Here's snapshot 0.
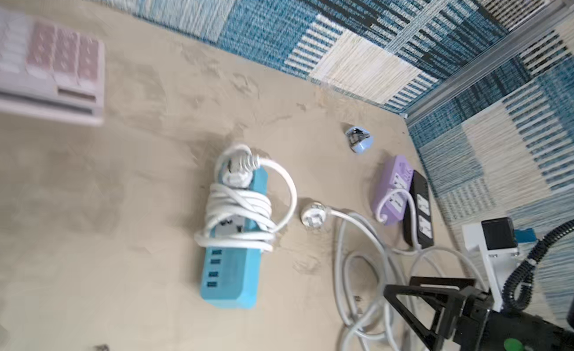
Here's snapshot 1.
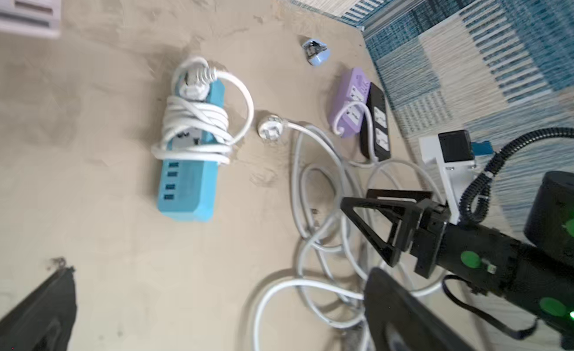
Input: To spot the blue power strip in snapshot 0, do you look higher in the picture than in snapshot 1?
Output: no
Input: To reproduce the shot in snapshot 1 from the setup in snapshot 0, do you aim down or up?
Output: down
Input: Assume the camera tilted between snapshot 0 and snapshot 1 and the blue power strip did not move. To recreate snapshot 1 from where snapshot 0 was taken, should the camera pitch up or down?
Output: down
